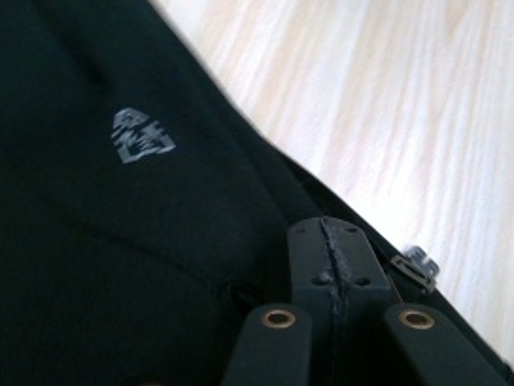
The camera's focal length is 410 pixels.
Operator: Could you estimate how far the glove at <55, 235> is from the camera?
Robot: 94 millimetres or so.
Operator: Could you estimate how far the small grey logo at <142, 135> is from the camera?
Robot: 112 millimetres or so.
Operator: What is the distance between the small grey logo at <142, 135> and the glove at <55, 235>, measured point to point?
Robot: Close to 36 millimetres.
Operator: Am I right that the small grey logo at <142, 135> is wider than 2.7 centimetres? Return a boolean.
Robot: false
